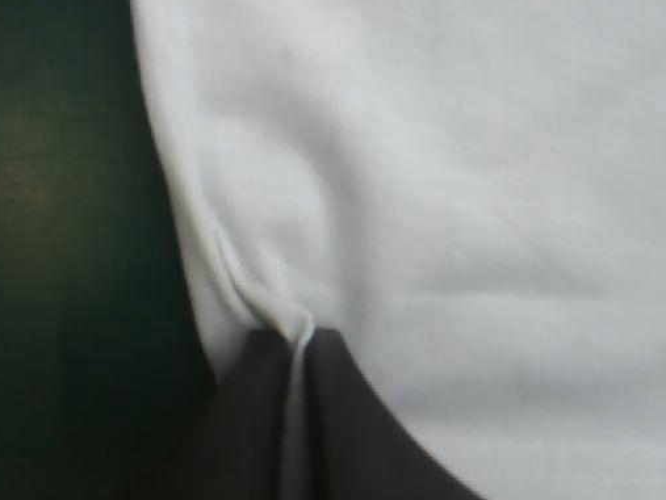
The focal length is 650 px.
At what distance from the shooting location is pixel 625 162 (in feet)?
0.422

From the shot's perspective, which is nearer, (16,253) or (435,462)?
(435,462)

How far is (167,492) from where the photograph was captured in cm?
7.0

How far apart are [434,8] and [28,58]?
0.073m

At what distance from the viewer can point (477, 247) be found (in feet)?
0.400

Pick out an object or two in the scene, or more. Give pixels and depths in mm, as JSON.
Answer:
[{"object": "T-shirt", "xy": [469, 159], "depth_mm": 124}]

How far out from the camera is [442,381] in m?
0.124

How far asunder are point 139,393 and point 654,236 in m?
0.101

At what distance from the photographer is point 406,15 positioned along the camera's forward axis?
12.0 cm

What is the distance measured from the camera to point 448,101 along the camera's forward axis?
0.403 ft

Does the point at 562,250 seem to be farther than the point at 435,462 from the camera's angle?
Yes

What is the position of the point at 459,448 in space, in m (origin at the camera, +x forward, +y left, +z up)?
(0.128, -0.024, -0.037)

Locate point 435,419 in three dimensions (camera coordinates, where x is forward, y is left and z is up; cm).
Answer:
(12.6, -1.9, -3.2)

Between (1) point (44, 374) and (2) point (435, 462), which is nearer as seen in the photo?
(2) point (435, 462)

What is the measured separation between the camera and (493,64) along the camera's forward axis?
124 millimetres

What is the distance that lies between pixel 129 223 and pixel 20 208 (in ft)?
0.061

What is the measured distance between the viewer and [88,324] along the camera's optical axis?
114 mm

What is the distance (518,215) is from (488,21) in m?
0.037
